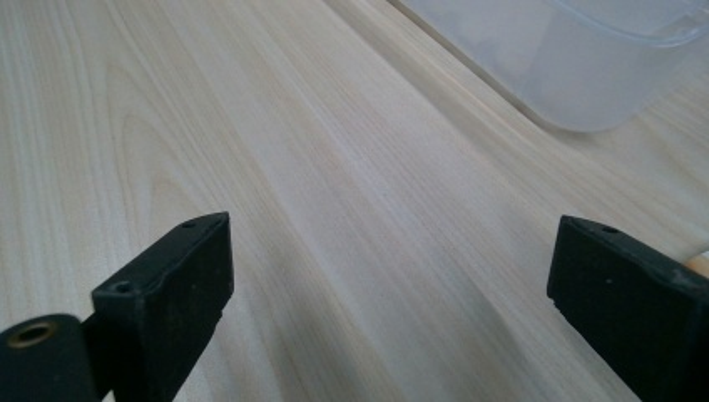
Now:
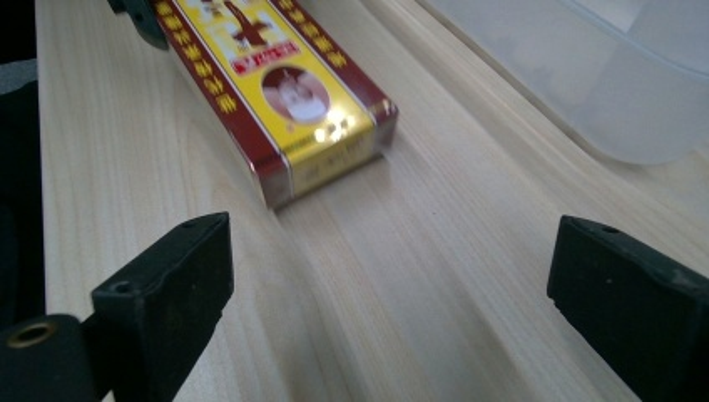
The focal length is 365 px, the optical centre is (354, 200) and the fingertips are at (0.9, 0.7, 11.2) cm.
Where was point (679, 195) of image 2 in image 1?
[623, 159]
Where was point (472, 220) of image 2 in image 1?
[423, 199]
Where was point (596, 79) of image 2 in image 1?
[537, 48]
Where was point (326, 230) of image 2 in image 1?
[274, 220]
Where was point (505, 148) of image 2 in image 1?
[455, 124]
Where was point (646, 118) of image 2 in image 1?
[587, 84]
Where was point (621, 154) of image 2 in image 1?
[568, 124]
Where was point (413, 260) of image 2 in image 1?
[366, 244]
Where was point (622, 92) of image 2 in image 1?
[563, 60]
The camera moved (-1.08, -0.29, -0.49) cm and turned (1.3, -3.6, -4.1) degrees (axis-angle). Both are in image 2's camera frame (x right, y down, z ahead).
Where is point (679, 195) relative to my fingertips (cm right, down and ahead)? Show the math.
Match in image 1: (623, 159)
Lens distortion: small
Without the rotation = (623, 159) rotated by (-1.3, 3.6, 4.1) degrees = (662, 187)
Disparity in x = 662 - 679 = -17 px
Pixels from centre = 662 - 354 = 308 px
Depth = (focal length · move right - pixels from centre · move ahead) / disparity = (365 · (-1.08) - 308 · (-0.49)) / (-17) = (-394.2 - (-150.92)) / (-17) = -243.28 / (-17) = 14.3 cm
Right of the camera ≈ 12.9 cm
Down from the camera ≈ -0.2 cm
Offset = (right, down, depth) - fingertips = (12.9, -0.2, 14.3) - (0.9, 0.7, 11.2) = (12.0, -0.9, 3.1) cm
Between the fingers? no
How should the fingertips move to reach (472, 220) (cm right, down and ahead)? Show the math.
Match in image 1: (423, 199)
Lens distortion: small
Without the rotation = (423, 199) rotated by (-1.3, 3.6, 4.1) degrees = (447, 213)
Disparity in x = 447 - 472 = -25 px
Pixels from centre = 447 - 354 = 93 px
Depth = (focal length · move right - pixels from centre · move ahead) / disparity = (365 · (-1.08) - 93 · (-0.49)) / (-25) = (-394.2 - (-45.57)) / (-25) = -348.63 / (-25) = 13.9 cm
Right of the camera = (x - centre x) · depth / focal length = (472 - 354) · 13.9 / 365 = 4.5 cm
Down from the camera = (y - centre y) · depth / focal length = (220 - 200) · 13.9 / 365 = 0.8 cm
Offset = (right, down, depth) - fingertips = (4.5, 0.8, 13.9) - (0.9, 0.7, 11.2) = (3.6, 0.1, 2.7) cm
Between the fingers? no
